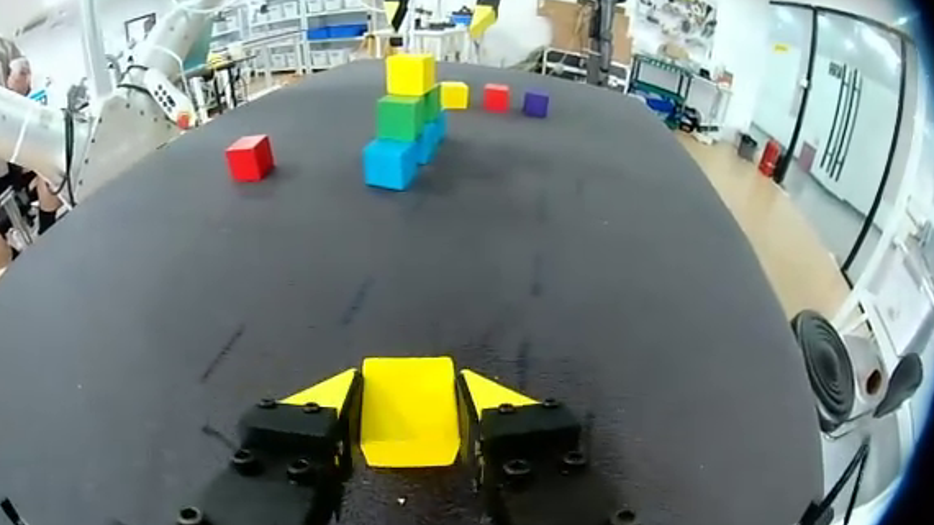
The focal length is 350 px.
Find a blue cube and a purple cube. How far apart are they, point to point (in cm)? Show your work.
Blue cube: at (390, 161), depth ~ 23.7 cm
Purple cube: at (536, 104), depth ~ 40.0 cm
Gap in the image plane ~ 20.9 cm
Depth gap = 40.0 - 23.7 = 16.3 cm
Total distance = sqrt(gap in the image plane**2 + depth gap**2) = sqrt(20.9**2 + 16.3**2) = 26.5 cm
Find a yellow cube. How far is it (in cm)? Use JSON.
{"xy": [408, 71], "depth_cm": 23.7}
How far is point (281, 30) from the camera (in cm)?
427.0
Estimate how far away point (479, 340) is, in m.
0.15
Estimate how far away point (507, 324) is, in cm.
15.5
